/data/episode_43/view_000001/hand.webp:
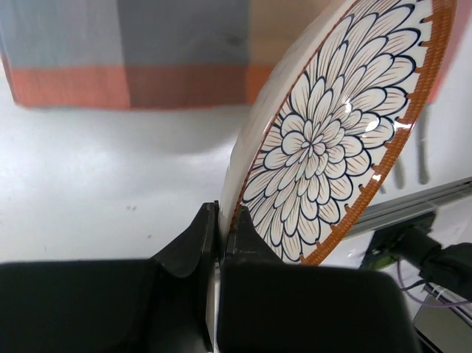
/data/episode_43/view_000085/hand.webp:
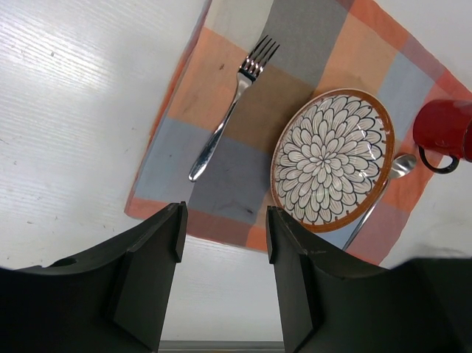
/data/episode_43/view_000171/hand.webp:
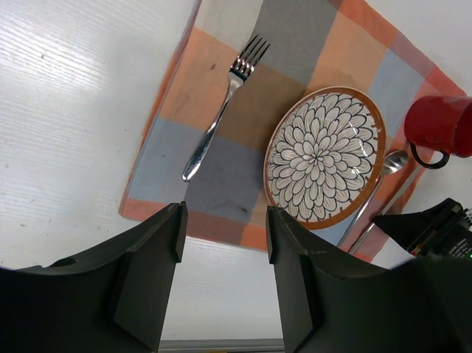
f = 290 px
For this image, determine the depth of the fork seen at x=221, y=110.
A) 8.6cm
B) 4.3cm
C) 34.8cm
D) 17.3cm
C)

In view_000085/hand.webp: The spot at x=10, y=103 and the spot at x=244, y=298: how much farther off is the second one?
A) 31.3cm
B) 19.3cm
B)

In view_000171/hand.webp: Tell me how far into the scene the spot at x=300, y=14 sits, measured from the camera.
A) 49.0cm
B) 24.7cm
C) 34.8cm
C)

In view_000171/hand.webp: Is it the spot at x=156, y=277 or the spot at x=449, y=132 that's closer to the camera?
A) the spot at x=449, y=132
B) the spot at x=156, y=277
B)

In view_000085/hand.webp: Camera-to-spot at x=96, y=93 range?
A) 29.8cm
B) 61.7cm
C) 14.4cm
A)

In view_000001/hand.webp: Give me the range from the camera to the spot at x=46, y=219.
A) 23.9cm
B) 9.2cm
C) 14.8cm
A)

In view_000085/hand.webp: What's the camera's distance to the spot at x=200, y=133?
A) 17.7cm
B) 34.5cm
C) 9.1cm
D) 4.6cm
B)

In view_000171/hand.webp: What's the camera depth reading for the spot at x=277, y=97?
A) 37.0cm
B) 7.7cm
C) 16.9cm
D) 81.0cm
A)

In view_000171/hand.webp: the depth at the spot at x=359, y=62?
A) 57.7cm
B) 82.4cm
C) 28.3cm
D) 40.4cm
D)

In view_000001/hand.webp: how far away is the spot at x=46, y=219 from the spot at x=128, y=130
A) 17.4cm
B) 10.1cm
B)

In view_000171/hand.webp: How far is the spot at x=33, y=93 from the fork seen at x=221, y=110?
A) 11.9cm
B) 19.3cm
B)

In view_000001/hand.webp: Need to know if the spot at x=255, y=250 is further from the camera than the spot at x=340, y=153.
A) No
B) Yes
A)

